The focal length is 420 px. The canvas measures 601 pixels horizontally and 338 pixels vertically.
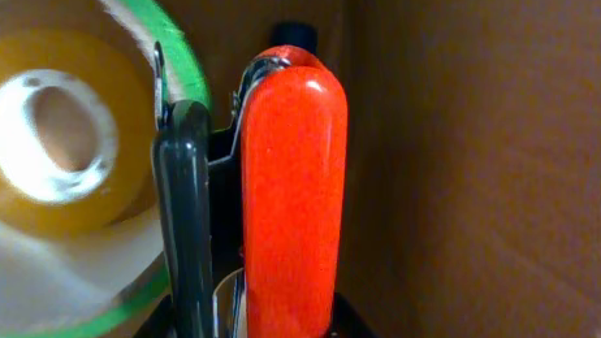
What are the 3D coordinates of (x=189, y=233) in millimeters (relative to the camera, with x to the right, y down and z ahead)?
(-19, 11, 70)

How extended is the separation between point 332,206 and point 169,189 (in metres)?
0.027

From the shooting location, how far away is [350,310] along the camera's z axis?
0.083m

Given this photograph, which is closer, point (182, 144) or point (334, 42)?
point (182, 144)

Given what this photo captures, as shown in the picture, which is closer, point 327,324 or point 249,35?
point 327,324

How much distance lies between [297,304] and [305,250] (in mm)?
11

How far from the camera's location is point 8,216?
0.131m

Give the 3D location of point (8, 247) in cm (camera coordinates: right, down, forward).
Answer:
(-9.7, 2.6, 13.1)

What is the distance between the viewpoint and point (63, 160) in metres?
0.133

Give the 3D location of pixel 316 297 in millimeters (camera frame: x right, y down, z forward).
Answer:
(3, 23, 77)

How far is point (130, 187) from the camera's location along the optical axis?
0.137 metres

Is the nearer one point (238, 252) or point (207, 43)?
point (238, 252)

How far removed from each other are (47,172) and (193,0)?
0.242ft

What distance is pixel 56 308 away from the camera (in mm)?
132

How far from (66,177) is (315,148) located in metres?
0.106

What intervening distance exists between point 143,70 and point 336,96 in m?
0.087

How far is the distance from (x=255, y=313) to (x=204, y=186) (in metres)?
0.026

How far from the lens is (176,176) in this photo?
6.7 centimetres

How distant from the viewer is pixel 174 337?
0.076 meters

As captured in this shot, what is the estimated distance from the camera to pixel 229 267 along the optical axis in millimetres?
78

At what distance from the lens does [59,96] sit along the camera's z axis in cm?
12.9
